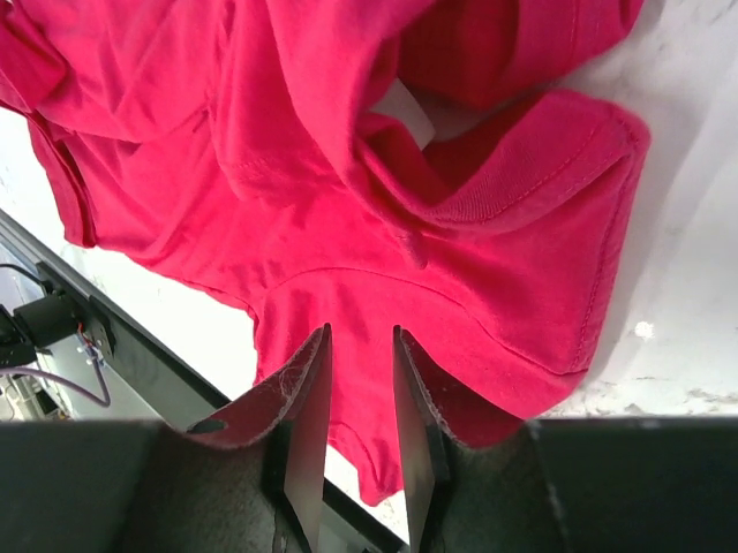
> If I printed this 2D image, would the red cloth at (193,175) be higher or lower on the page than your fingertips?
Higher.
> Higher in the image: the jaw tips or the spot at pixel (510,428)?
The jaw tips.
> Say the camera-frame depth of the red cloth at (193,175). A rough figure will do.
About 11 inches.
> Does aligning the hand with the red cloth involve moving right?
No.
